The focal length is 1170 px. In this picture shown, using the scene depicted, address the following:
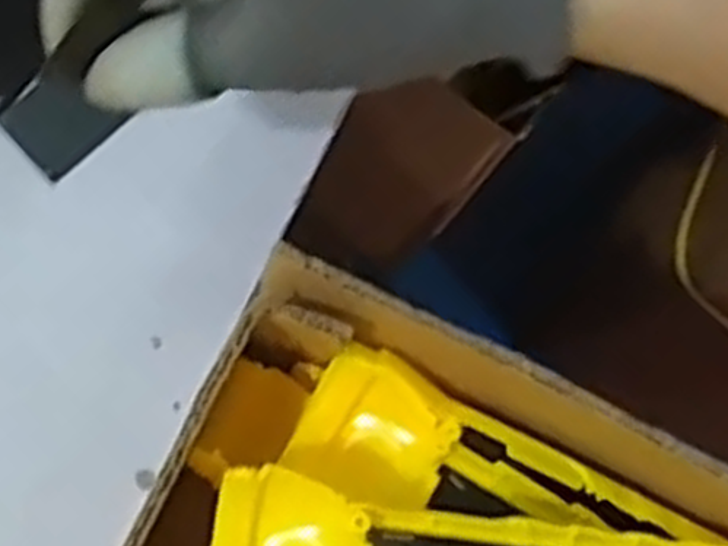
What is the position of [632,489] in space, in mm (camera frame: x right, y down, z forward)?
(84, 69, 390)

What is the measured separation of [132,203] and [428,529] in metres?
0.145

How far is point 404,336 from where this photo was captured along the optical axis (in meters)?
0.381

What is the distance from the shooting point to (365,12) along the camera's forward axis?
288 mm

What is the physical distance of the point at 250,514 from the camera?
34.7cm

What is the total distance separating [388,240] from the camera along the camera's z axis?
764mm

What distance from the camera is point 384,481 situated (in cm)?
38.9

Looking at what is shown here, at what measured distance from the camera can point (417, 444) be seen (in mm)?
387

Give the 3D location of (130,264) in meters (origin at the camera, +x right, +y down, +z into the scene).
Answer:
(-0.080, -0.003, 0.391)

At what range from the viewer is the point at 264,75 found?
294 mm

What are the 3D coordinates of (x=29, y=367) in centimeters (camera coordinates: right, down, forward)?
(-11.2, 3.2, 38.2)

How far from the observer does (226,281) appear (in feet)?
1.296

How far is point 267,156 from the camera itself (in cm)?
40.1
